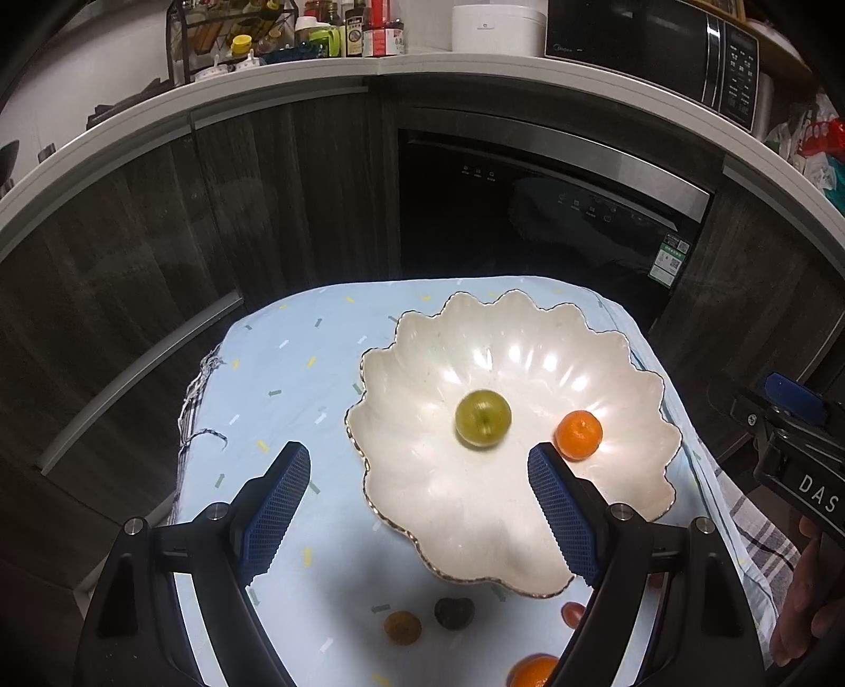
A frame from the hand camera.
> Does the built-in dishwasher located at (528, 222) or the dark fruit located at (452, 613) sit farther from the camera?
the built-in dishwasher
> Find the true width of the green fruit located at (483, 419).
around 4.7 cm
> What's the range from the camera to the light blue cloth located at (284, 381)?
around 33.0 cm
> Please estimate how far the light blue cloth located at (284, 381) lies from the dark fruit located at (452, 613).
around 27.6 cm
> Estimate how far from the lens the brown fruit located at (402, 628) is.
around 16.5 cm
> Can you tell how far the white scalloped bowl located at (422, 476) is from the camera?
around 25.6 cm
